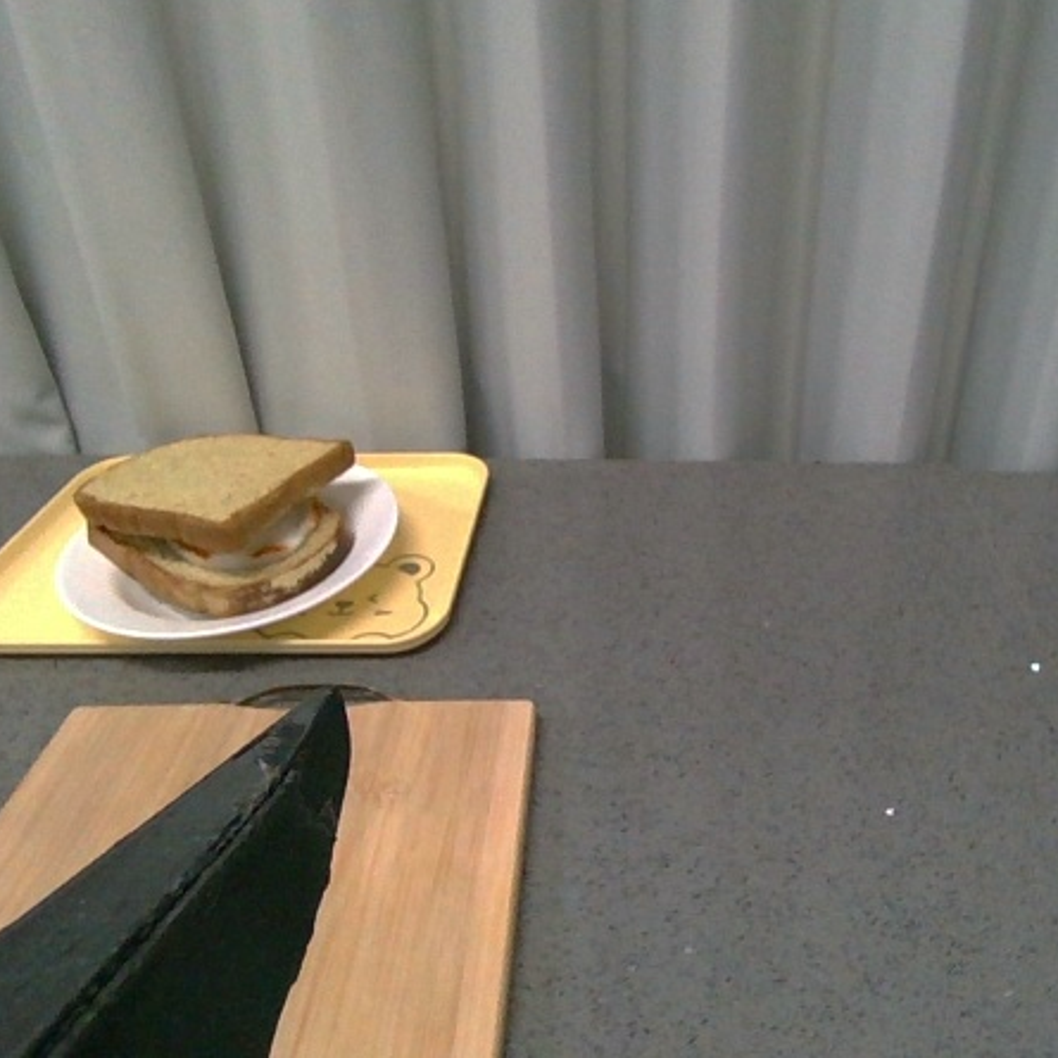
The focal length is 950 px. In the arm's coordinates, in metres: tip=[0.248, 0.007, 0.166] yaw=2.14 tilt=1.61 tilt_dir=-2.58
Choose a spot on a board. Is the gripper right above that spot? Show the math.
Board: pixel (414, 866)
Where the gripper would land: below the image
Error right in the image ≈ -0.110 m
Error up in the image ≈ 0.197 m
Image right, in the arm's axes = (cos(yaw), sin(yaw)) = (cos(2.14), sin(2.14)) = (-0.539, 0.842)
Image up, in the arm's axes = (-sin(yaw), cos(yaw)) = (-0.842, -0.539)
Move = error right · image right + error up · image up = -0.110 · (-0.539, 0.842) + 0.197 · (-0.842, -0.539) = (-0.107, -0.199) m
Target = tip + move = (0.248, 0.007) + (-0.107, -0.199) = (0.141, -0.192) m
Distance to move = √((-0.107)² + (-0.199)²) = 0.226 m
Lined up (within 0.02 m)? 0.226 ≥ 0.02, so no
